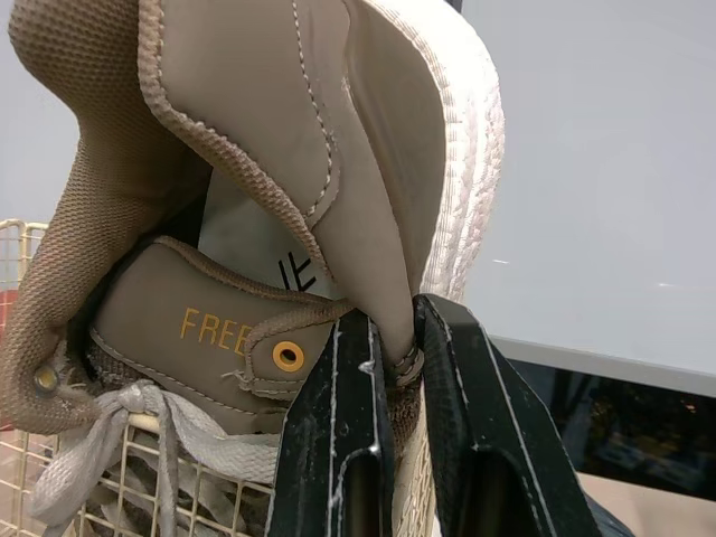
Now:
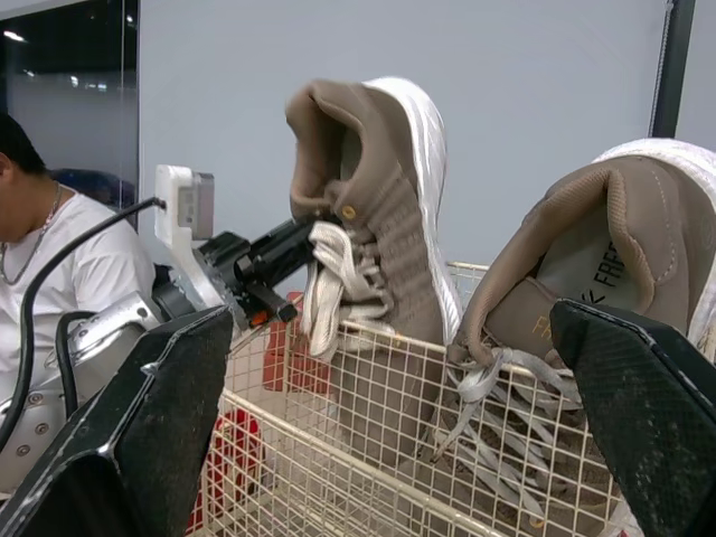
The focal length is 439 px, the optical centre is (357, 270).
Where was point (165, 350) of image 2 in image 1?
on the gripper
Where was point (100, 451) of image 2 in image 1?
on the gripper
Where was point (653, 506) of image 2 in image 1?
on the gripper
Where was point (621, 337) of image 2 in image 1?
on the gripper
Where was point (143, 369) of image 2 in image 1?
on the gripper
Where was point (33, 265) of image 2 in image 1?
out of view
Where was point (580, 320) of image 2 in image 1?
on the gripper
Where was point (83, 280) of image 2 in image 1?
out of view
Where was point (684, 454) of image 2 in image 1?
on the gripper
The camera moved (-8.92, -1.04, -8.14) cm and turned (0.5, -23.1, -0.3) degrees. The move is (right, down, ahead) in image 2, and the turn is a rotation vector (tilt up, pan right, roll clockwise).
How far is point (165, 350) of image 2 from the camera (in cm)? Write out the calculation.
In image 1: it moves with the camera, so can't triangulate
Depth by eye ~ 7.2 cm
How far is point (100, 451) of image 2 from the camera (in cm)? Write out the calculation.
In image 1: it moves with the camera, so can't triangulate
Depth by eye ~ 5.6 cm
